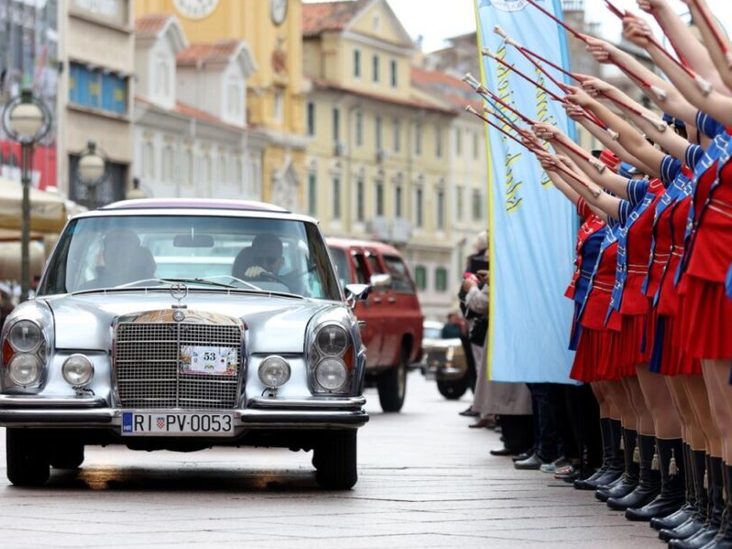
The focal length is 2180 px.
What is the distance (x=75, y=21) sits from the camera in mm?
77267

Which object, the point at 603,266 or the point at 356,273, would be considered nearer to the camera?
the point at 603,266

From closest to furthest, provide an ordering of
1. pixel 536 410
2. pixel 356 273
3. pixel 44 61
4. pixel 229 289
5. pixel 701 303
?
1. pixel 701 303
2. pixel 229 289
3. pixel 536 410
4. pixel 356 273
5. pixel 44 61

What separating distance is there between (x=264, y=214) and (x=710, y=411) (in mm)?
5254

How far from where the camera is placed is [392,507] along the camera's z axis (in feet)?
38.0

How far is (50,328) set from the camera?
12.3 metres

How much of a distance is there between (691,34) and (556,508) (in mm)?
4191

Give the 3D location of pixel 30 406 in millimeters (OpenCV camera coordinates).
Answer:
(-1865, 734, 12123)

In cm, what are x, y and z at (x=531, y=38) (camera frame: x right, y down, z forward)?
(111, -159, 1460)

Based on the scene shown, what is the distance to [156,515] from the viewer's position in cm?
1092

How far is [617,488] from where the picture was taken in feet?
39.5

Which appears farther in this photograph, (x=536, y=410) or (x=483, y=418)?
(x=483, y=418)

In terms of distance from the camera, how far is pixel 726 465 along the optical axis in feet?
28.7

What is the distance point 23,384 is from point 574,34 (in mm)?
4049

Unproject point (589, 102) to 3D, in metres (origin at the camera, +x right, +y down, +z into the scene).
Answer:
(1.05, -0.81, 10.26)

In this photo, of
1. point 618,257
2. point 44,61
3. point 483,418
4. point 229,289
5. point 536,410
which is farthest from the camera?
point 44,61

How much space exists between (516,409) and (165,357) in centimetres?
506

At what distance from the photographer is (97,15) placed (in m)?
79.0

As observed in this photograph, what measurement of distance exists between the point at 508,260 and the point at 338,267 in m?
12.1

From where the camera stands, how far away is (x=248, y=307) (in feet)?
41.3

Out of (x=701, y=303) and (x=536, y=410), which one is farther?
(x=536, y=410)

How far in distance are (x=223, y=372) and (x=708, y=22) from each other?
544 centimetres

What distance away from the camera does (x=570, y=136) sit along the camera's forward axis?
1460 centimetres
